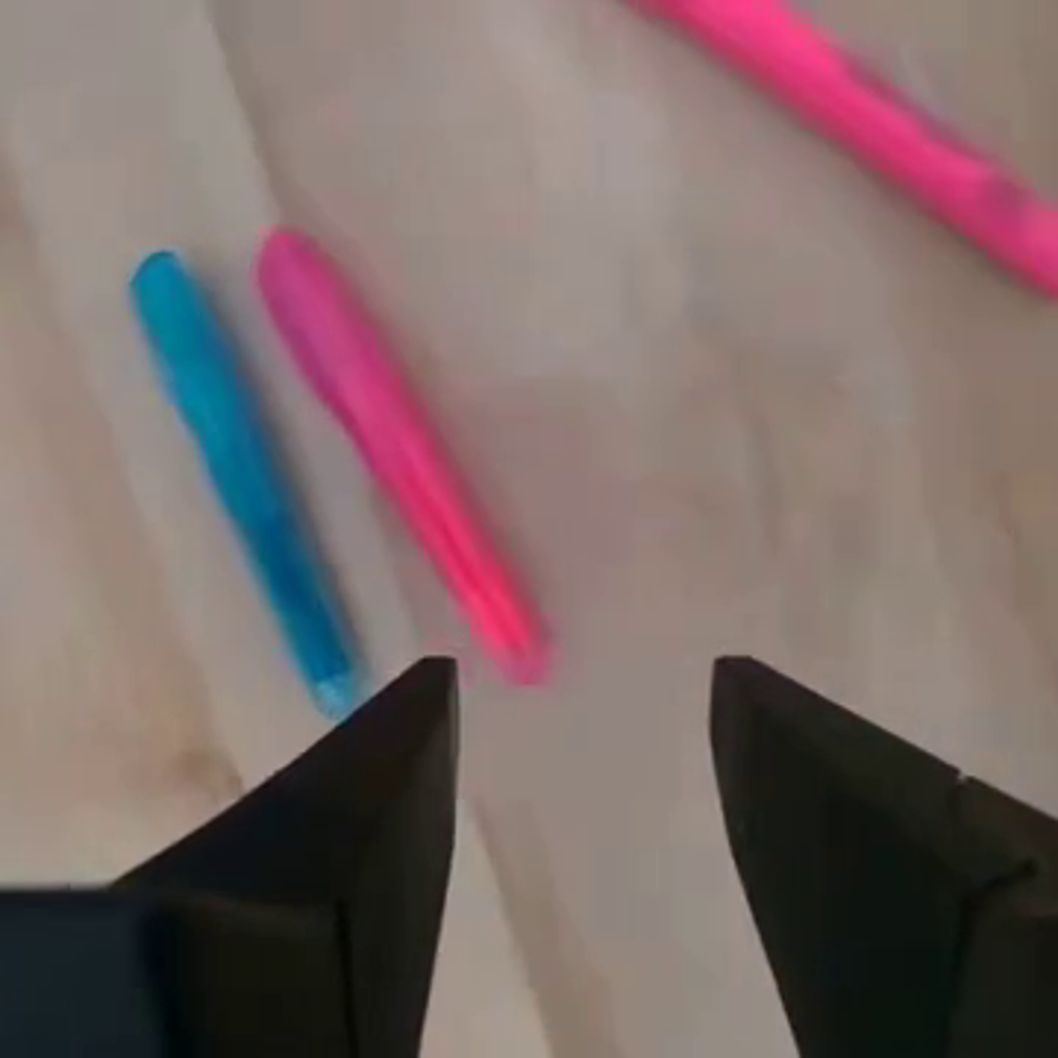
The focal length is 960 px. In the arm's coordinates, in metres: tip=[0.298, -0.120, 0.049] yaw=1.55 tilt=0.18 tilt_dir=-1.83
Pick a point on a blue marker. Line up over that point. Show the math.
Blue marker: pixel (195, 357)
Where the gripper would land: (621, 544)
Error right in the image ≈ -0.075 m
Error up in the image ≈ 0.031 m
Image right, in the arm's axes = (cos(yaw), sin(yaw)) = (cos(1.55), sin(1.55)) = (0.021, 1.000)
Image up, in the arm's axes = (-sin(yaw), cos(yaw)) = (-1.000, 0.021)
Move = error right * image right + error up * image up = -0.075 * (0.021, 1.000) + 0.031 * (-1.000, 0.021) = (-0.033, -0.074) m
Target = tip + move = (0.298, -0.120) + (-0.033, -0.074) = (0.265, -0.194) m
Distance to move = sqrt((-0.033)^2 + (-0.074)^2) = 0.081 m
Lined up already (within 0.02 m)? 0.081 >= 0.02, so no
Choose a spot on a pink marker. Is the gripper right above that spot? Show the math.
Pink marker: pixel (836, 92)
Where the gripper would land: (621, 544)
Error right in the image ≈ 0.029 m
Error up in the image ≈ 0.071 m
Image right, in the arm's axes = (cos(yaw), sin(yaw)) = (cos(1.55), sin(1.55)) = (0.021, 1.000)
Image up, in the arm's axes = (-sin(yaw), cos(yaw)) = (-1.000, 0.021)
Move = error right * image right + error up * image up = 0.029 * (0.021, 1.000) + 0.071 * (-1.000, 0.021) = (-0.070, 0.030) m
Target = tip + move = (0.298, -0.120) + (-0.070, 0.030) = (0.228, -0.090) m
Distance to move = sqrt((-0.070)^2 + 0.030^2) = 0.076 m
Lined up (within 0.02 m)? 0.076 >= 0.02, so no
